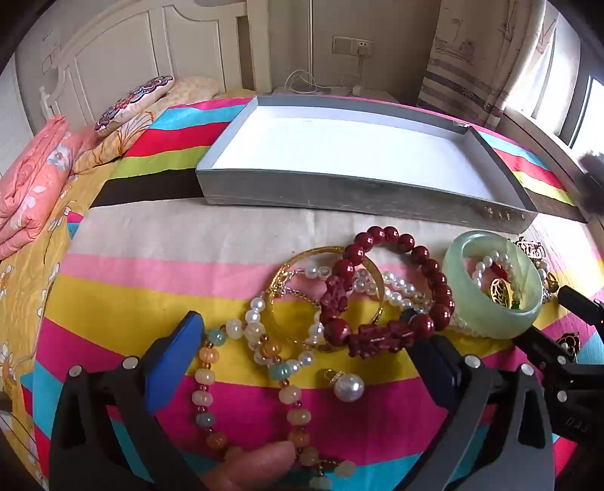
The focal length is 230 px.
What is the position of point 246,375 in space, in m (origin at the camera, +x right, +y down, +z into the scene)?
(-0.026, 0.061, 0.098)

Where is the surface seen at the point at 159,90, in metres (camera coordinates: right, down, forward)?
(-0.510, -0.569, 0.574)

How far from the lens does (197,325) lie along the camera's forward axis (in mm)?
99

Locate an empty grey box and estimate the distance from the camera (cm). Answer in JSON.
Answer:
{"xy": [378, 196], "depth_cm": 14.2}

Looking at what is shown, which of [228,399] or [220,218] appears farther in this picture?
[220,218]

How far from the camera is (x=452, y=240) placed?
0.145m

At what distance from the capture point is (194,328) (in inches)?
3.74

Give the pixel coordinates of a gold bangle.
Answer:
(332, 264)

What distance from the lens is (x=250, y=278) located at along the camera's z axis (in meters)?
0.130

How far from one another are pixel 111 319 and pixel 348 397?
0.484 feet

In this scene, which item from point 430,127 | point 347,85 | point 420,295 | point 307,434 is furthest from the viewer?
point 347,85

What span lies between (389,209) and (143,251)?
0.580ft

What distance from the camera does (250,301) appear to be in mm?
121

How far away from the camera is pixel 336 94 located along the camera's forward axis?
2.411 feet

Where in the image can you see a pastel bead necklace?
(211, 378)

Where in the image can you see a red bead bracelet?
[400, 287]

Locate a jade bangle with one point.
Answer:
[491,287]

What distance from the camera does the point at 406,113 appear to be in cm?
23.3

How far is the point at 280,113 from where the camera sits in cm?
25.1

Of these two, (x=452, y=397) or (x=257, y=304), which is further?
(x=257, y=304)

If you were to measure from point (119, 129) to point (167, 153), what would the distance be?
0.631 metres
